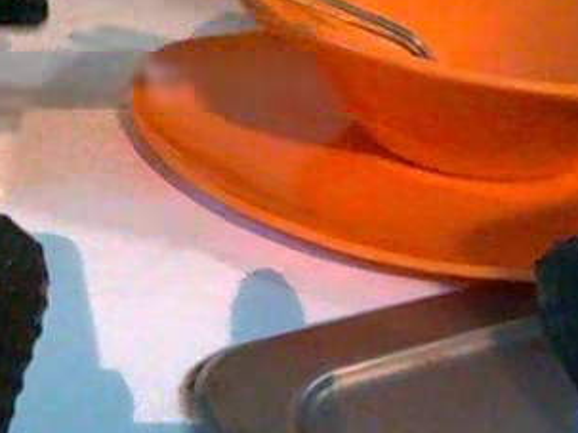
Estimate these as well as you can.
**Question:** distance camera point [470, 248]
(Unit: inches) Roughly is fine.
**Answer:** 9 in

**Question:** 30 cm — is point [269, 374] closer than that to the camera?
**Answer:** Yes

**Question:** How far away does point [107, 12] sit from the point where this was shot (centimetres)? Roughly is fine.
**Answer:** 45 cm

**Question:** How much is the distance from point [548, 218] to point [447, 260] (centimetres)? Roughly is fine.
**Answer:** 5 cm

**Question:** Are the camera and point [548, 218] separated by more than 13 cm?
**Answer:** Yes

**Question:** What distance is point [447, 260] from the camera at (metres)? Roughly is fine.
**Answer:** 0.22 m

